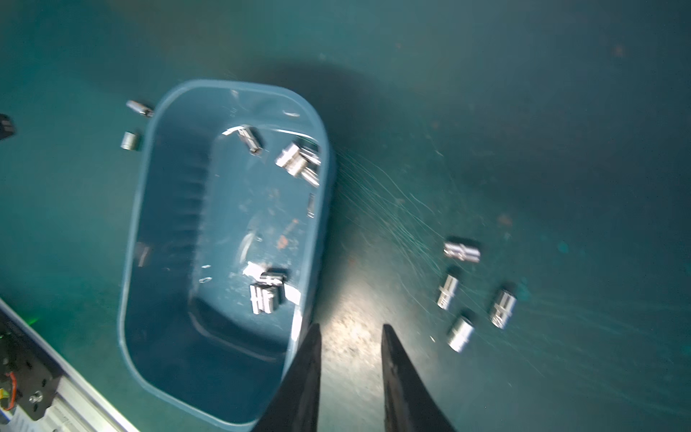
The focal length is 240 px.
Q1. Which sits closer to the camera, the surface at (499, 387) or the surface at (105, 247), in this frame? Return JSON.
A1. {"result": "surface at (499, 387)"}

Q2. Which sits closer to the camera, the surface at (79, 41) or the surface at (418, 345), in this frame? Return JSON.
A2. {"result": "surface at (418, 345)"}

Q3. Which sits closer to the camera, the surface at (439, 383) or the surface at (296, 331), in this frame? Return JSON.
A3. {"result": "surface at (296, 331)"}

